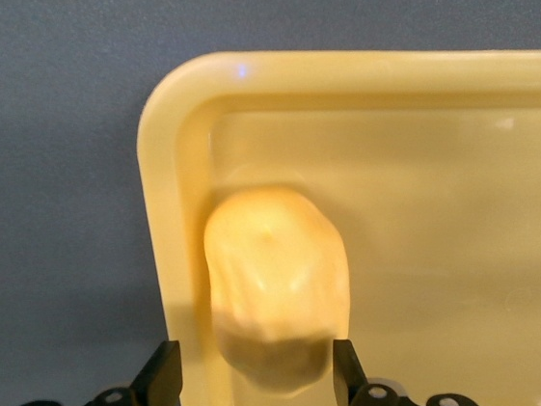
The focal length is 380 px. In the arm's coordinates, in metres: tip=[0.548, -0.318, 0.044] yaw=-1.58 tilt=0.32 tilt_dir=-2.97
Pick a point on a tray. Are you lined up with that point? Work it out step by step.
Tray: at (442, 159)
Spot straight below the gripper: (257, 362)
Gap right in the image ≈ 0.093 m
Gap up in the image ≈ 0.082 m
Image right, in the arm's axes = (cos(yaw), sin(yaw)) = (cos(-1.58), sin(-1.58)) = (-0.009, -1.000)
Image up, in the arm's axes = (-sin(yaw), cos(yaw)) = (1.000, -0.009)
Move = gap right · image right + gap up · image up = 0.093 · (-0.009, -1.000) + 0.082 · (1.000, -0.009) = (0.081, -0.094) m
Goal = tip + move = (0.548, -0.318) + (0.081, -0.094) = (0.629, -0.412) m
Length of the move = √(0.081² + (-0.094)²) = 0.124 m
Lined up (within 0.02 m)? 0.124 ≥ 0.02, so no
